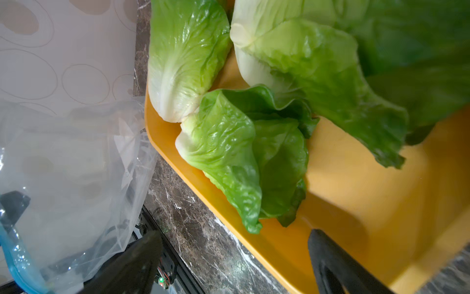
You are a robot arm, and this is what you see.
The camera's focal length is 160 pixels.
Could you tell me how far to the left or right the yellow tray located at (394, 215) is from the fingers? Tell me briefly. 12.5 centimeters to the right or so.
I'd like the distance from the camera to the yellow tray. Tell me briefly. 12.8 centimeters from the camera.
